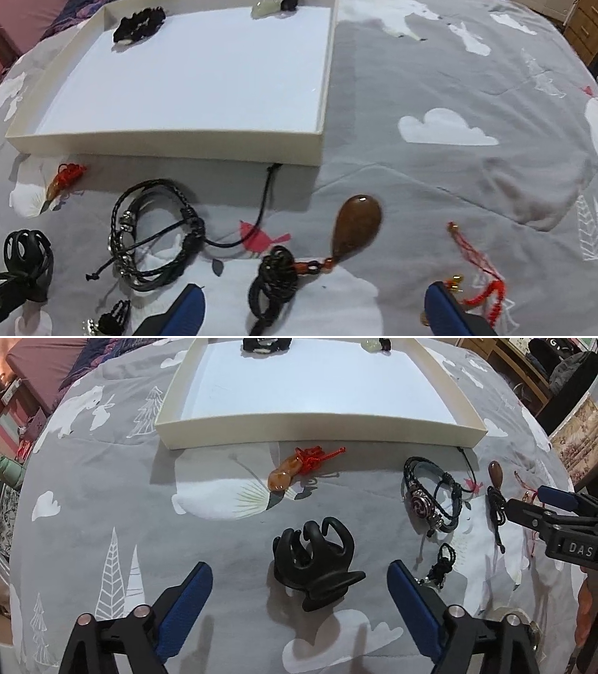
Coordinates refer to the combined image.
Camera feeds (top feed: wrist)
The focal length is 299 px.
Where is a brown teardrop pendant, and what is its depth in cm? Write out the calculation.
Position in the image: (355, 229)
Opposite edges: (349, 258), (365, 194)
Size in the image = sqrt((365 - 349)^2 + (258 - 194)^2) = 66 px
Actual size: about 3.7 cm
Distance from the camera = focal length * actual size / size in the image = 299 * 3.7 / 66 = 16.8 cm
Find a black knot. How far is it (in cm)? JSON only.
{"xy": [107, 321], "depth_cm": 13.3}
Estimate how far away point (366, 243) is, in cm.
16.6
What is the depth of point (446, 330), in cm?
9.0
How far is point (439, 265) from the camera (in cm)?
15.9
